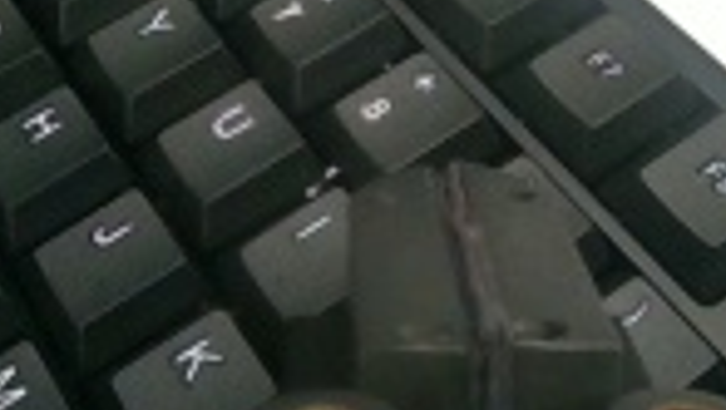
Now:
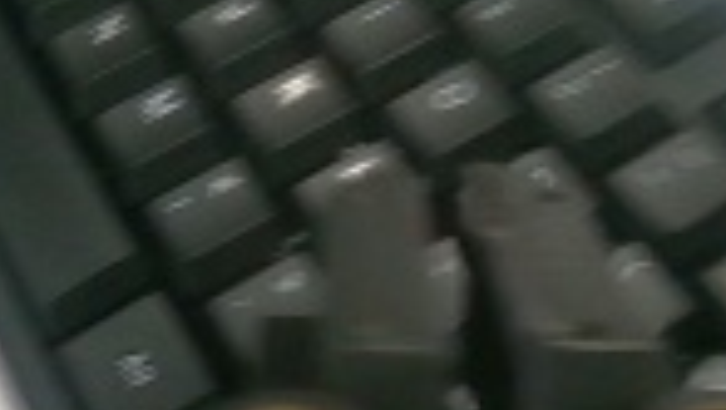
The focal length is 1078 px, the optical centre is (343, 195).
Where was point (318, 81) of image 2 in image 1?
[225, 348]
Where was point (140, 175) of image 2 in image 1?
out of view
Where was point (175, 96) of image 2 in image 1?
[23, 375]
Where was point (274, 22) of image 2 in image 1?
[163, 250]
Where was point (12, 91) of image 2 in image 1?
out of view
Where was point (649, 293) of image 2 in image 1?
out of view
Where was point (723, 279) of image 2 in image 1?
out of view
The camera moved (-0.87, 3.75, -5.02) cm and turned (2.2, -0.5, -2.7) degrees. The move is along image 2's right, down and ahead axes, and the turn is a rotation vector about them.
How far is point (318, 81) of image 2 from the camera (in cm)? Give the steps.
In image 1: (225, 348)
Lens distortion: small
Corrected for the turn = (225, 348) rotated by (-2.2, 0.5, 2.7) degrees = (226, 385)
Shift in y = 385 - 81 = 304 px
Pixels from centre = 385 - 195 = 190 px
Depth = (focal length * move down - pixels from centre * move ahead) / shift = (1078 * 3.75 - 190 * (-5.02)) / 304 = (4042.5 - (-953.8)) / 304 = 4996.3 / 304 = 16.4 cm
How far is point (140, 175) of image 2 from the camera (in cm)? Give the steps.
In image 1: out of view, so can't triangulate
Depth by eye: about 15.9 cm
